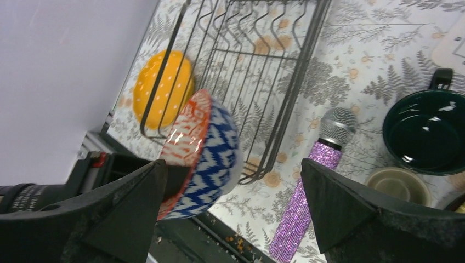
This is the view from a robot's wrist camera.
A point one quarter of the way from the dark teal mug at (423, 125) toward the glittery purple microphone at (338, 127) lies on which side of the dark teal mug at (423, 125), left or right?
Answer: Left
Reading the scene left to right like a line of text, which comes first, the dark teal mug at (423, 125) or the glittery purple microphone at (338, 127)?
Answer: The glittery purple microphone
